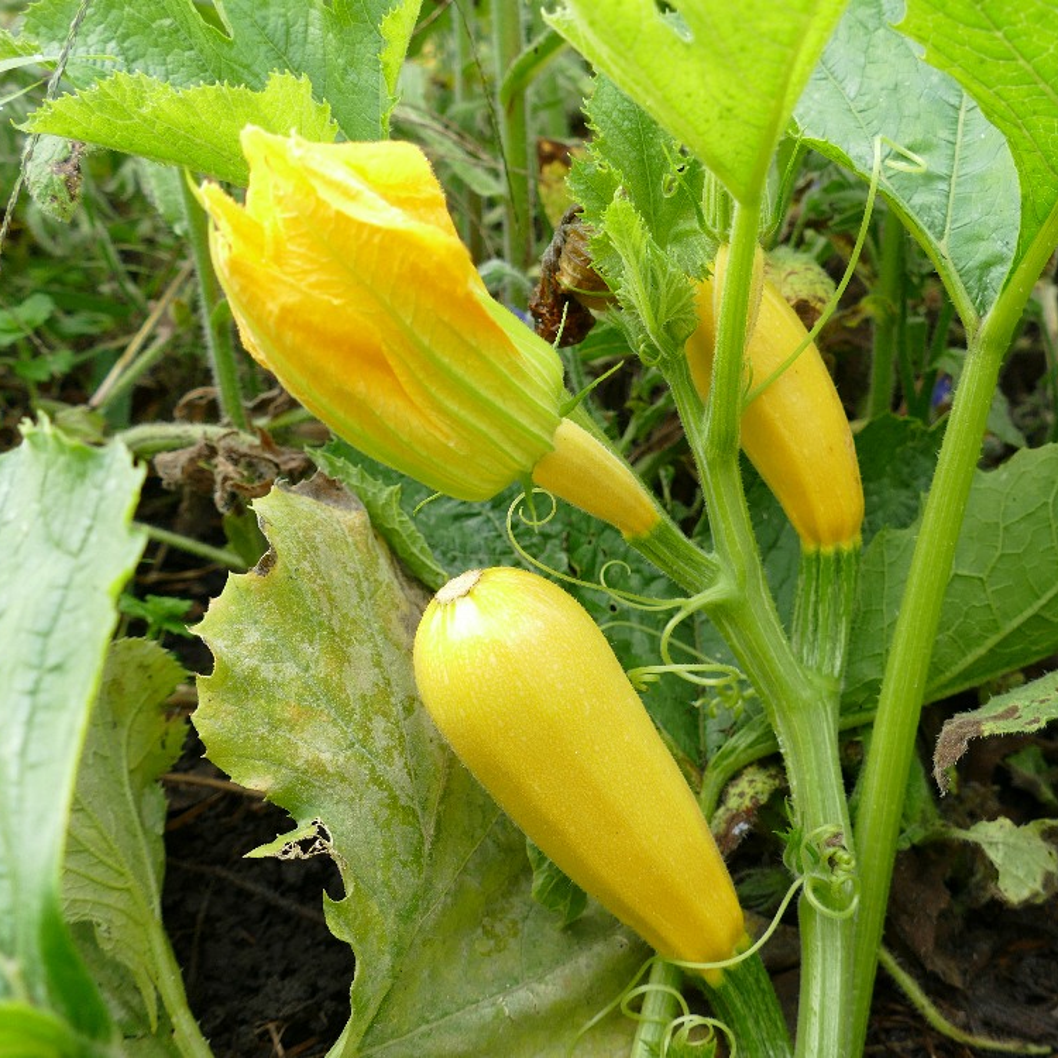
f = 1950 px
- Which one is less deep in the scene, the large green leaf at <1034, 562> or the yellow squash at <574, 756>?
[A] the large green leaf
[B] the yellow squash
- [B]
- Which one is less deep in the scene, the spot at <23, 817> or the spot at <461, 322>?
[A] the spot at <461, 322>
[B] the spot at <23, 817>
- [B]
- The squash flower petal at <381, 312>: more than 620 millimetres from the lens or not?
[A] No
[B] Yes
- [A]
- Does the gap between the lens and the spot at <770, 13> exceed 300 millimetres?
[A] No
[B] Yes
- [B]
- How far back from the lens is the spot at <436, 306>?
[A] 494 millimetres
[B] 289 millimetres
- [A]
